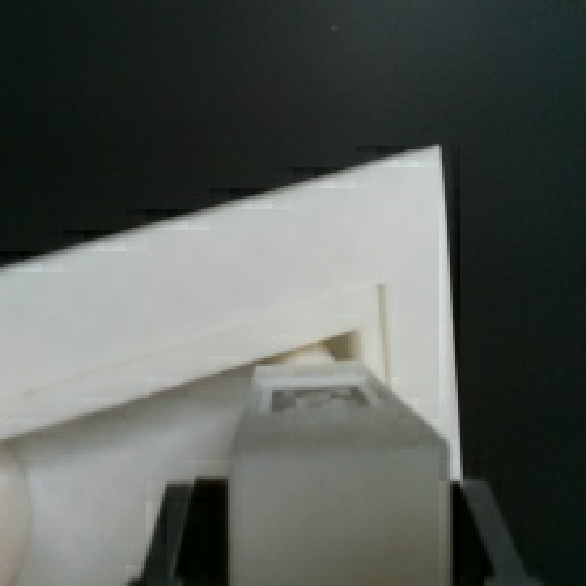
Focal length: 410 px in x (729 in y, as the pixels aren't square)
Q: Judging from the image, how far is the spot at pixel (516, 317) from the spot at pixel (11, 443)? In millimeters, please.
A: 188 mm.
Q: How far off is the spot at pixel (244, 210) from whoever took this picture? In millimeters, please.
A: 120 mm.
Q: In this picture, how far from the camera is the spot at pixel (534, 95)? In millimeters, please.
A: 154 mm.
